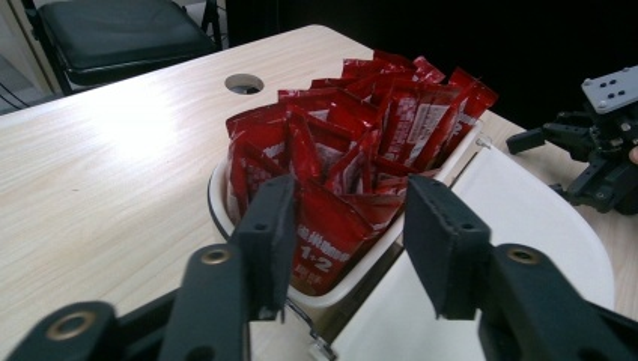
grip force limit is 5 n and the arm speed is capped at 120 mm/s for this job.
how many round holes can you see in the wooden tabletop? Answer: there's one round hole in the tabletop.
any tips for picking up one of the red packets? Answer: pinch it gently by its top edge and lift slowly so it doesn't tear or drag the others out.
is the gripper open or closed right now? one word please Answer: open
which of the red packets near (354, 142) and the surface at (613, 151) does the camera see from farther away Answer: the surface at (613, 151)
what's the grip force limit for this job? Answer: the grip force limit is 5 n.
